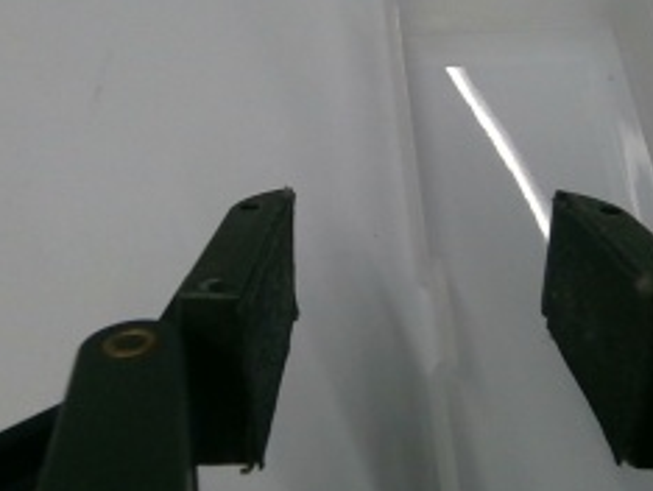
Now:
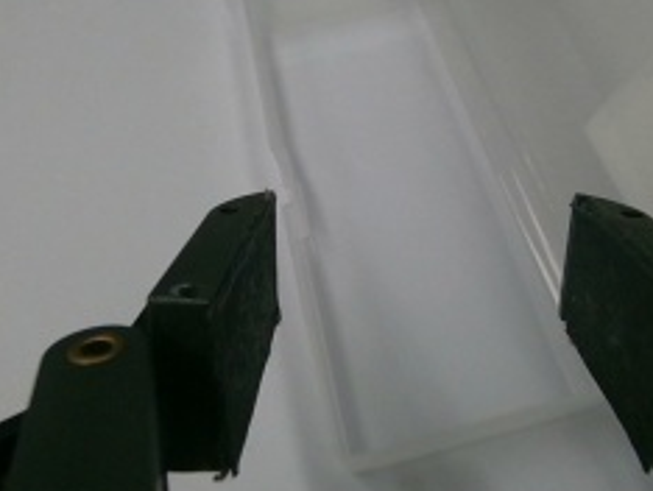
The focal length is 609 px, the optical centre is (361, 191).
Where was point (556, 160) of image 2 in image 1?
hidden
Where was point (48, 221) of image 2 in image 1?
out of view
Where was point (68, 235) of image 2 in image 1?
out of view
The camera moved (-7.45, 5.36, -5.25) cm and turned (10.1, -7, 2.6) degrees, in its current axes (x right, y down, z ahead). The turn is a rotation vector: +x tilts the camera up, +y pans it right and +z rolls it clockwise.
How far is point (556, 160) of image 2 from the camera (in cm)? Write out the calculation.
Same point in image 1: hidden, so can't triangulate
Estimated depth ≈ 20.1 cm
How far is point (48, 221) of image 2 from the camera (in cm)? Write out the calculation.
Same point in image 1: out of view, so can't triangulate
Estimated depth ≈ 20.7 cm
